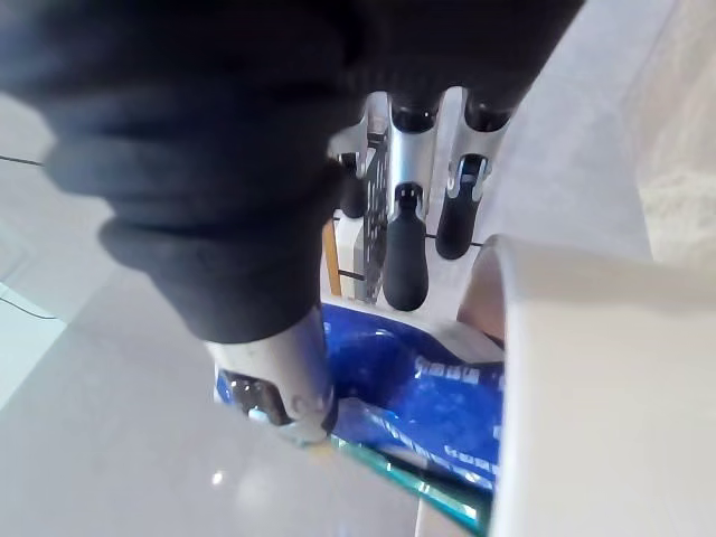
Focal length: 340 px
The depth of the tube @ (425, 393) is 4 inches.
The green toothbrush @ (414, 486) sits 4 inches from the camera.
The estimated distance from the tube @ (425, 393) to the point at (681, 470) is 2 inches.
Comparing the point at (359, 435) and the point at (681, 470), the smaller distance from the camera belongs to the point at (681, 470).
The distance between the lens and the point at (418, 411) is 4 inches.
In terms of distance to the camera, between the point at (406, 414) and the point at (684, 346) the larger belongs to the point at (406, 414).
The point at (464, 443) appears at a camera distance of 4 inches.
